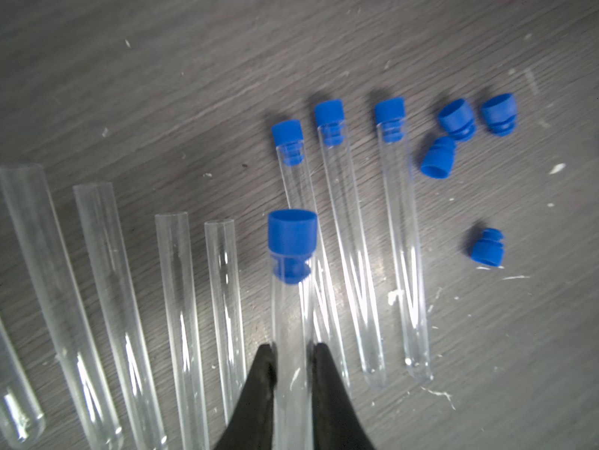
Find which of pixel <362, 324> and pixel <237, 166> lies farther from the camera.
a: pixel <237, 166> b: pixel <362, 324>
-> b
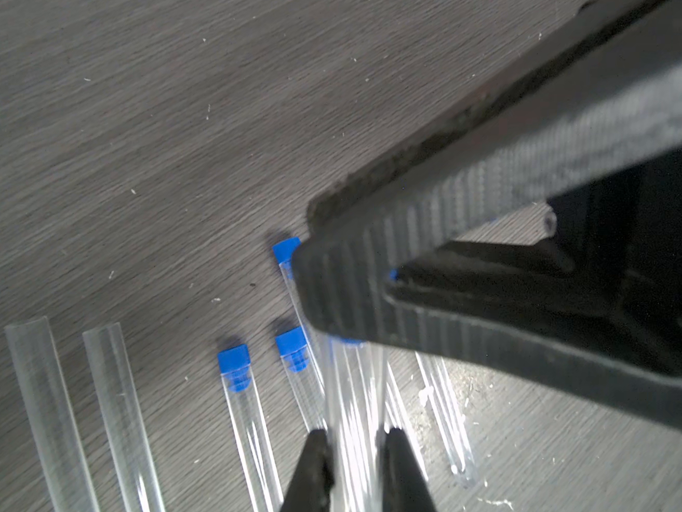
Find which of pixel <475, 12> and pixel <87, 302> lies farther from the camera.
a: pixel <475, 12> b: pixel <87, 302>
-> a
